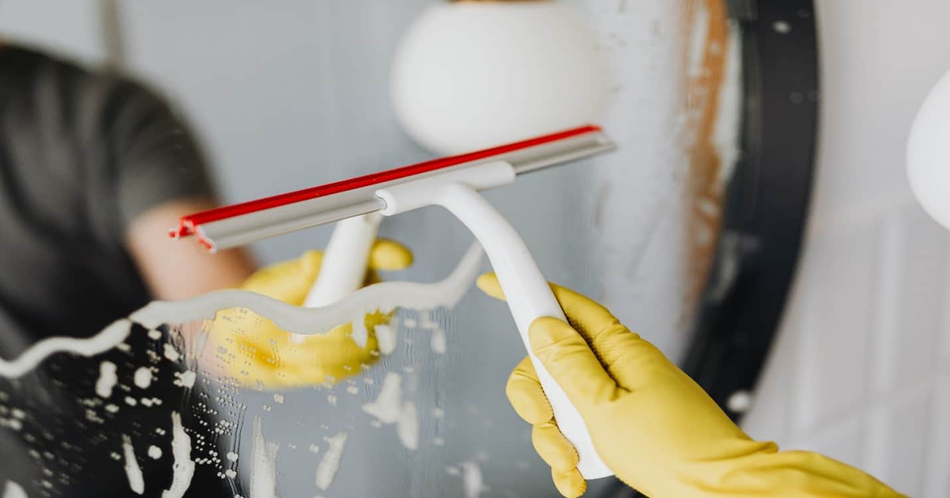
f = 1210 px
Q1. depth from camera for the metal squeegee bar at (367,186)
A1. 62.2 cm.

Q2. Estimate the distance from the camera to the squeegee grip at (523,306).
A2. 63.2 cm.

Q3. How far is point (628,206) from me, looking through this camera?
A3. 86.3 cm.

Q4. need distance the squeegee grip at (523,306) to the metal squeegee bar at (367,186)
A4. 10.3 cm.

Q5. distance from camera to point (335,119)?
A5. 70.9 cm.

Q6. At what distance from the camera does point (232,411) appear?
A6. 64.9 cm.

Q7. How far does point (648,141) lie from the point of view of this shot?
A7. 85.5 cm.

